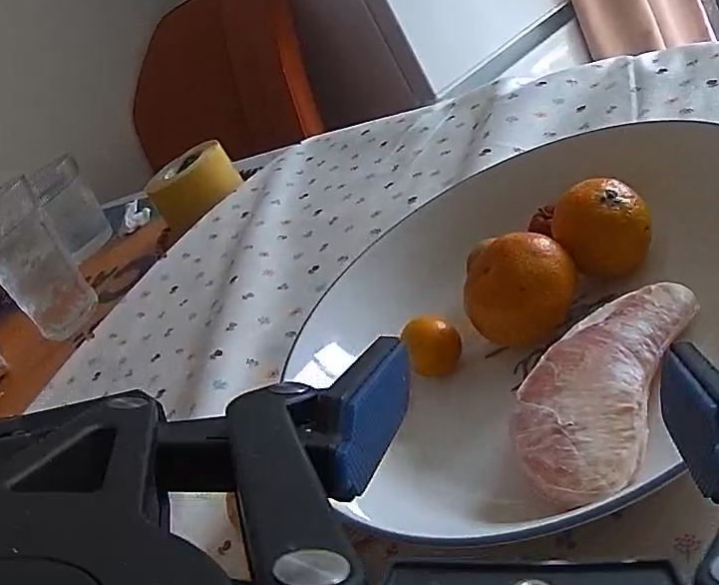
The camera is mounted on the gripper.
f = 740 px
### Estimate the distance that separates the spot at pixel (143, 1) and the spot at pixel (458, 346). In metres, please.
1.266

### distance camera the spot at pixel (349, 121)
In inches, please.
48.7

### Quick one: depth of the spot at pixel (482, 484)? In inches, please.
9.1

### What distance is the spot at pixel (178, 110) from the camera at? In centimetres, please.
130.7

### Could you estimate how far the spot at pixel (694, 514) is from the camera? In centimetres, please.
18.6

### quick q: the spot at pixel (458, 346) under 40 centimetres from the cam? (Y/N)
Y

